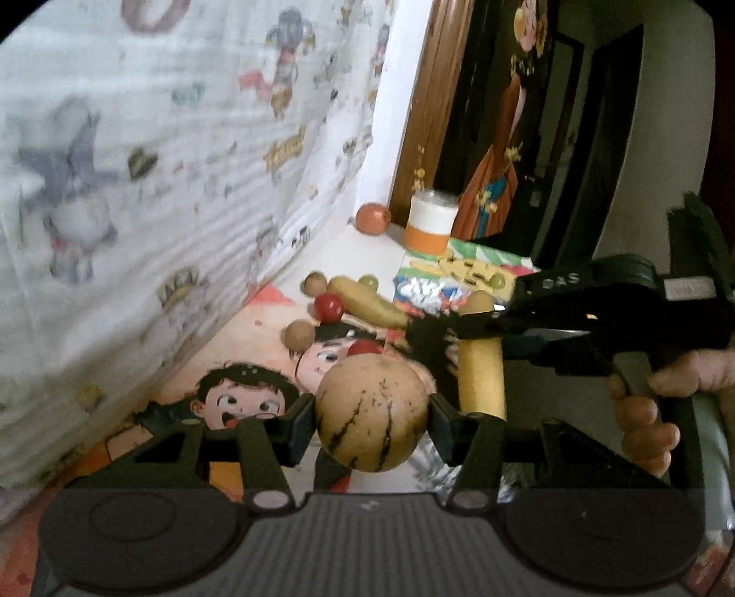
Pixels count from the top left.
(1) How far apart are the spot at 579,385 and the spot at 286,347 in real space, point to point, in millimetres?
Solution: about 308 millimetres
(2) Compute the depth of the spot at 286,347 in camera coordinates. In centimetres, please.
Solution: about 28.9 centimetres
